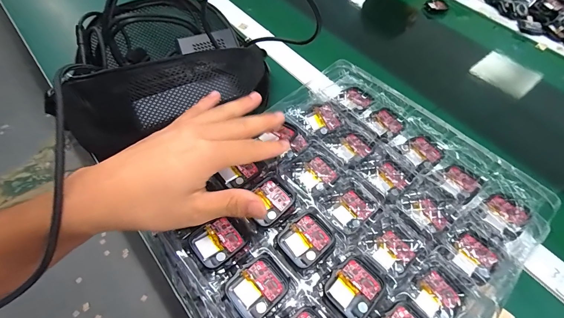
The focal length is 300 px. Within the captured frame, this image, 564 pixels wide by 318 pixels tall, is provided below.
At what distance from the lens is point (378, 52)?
117.8 centimetres

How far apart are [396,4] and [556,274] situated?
1.020m

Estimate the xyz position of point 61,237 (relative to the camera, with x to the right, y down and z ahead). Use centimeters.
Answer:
(-16.1, 5.7, 21.7)

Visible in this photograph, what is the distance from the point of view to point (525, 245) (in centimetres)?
27.3

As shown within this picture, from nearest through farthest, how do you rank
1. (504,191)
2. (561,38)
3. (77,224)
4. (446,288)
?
(77,224) < (446,288) < (504,191) < (561,38)

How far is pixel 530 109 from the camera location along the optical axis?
55.7cm

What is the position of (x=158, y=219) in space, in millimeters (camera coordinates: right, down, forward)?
(-92, 45, 223)

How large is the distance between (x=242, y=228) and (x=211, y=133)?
0.287 feet

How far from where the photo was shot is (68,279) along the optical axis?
934 mm

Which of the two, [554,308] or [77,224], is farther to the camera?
[554,308]

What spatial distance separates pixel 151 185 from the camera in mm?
215

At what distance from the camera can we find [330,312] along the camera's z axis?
226 millimetres

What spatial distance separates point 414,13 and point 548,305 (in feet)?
3.459

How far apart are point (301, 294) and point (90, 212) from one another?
168 mm

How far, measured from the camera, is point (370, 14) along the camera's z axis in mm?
1102

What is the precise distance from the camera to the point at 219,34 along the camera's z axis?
38.6 centimetres

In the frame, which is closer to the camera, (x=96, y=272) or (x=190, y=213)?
(x=190, y=213)

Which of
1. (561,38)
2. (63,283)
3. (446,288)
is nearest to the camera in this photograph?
(446,288)

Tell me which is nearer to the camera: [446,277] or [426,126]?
[446,277]

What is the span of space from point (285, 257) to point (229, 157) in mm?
96

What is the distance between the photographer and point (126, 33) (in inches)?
16.61

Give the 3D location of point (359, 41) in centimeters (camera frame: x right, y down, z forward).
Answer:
(30.4, -46.2, 117.1)

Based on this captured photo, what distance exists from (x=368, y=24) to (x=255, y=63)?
883mm
